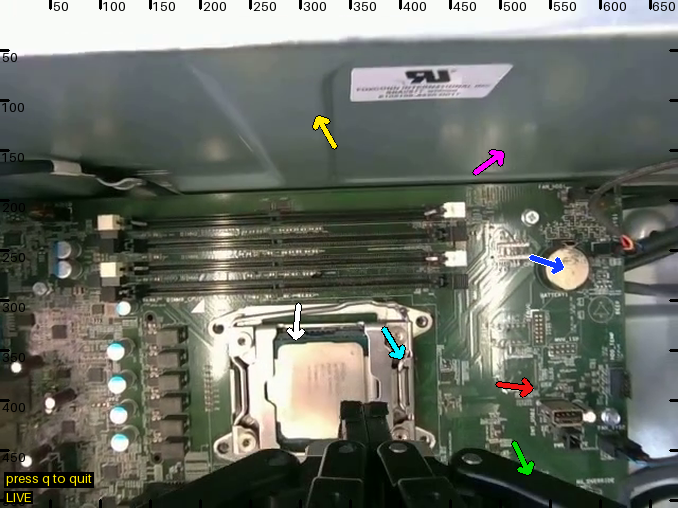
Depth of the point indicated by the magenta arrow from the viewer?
146 millimetres
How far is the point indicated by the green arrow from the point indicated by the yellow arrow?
101 millimetres
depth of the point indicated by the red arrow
195 millimetres
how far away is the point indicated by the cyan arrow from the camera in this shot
190 millimetres
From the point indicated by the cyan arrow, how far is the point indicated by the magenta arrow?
96 millimetres
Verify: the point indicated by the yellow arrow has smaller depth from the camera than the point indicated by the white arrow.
yes
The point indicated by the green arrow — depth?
101 millimetres
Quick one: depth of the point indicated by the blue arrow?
189 millimetres
